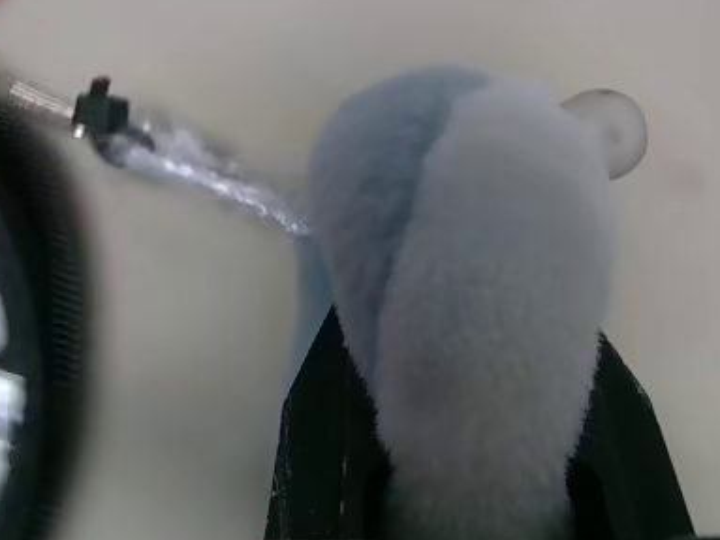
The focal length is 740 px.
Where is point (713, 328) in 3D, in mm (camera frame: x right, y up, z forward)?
(72, -12, 149)

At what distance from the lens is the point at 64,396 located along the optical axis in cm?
12.3

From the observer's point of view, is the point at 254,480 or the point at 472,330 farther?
the point at 254,480

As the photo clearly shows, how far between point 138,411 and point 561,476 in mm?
72

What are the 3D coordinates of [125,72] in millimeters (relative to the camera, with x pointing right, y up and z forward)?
(-40, 34, 127)

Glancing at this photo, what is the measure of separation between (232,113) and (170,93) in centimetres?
1.1

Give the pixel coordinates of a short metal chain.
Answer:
(51, 104)

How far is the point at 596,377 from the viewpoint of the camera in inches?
3.71

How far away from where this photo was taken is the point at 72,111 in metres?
0.126

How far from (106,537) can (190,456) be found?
0.058 feet

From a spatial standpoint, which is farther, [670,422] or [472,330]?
[670,422]

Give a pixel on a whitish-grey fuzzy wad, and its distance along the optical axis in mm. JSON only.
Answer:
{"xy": [465, 251], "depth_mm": 88}

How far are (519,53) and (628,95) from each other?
25mm

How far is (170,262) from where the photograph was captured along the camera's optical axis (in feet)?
0.420

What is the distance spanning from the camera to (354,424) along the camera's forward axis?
0.087 meters

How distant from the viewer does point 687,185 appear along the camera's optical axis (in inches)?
5.94

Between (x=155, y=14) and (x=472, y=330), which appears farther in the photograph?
(x=155, y=14)

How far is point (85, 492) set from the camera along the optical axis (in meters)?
0.122

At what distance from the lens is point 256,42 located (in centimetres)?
13.2
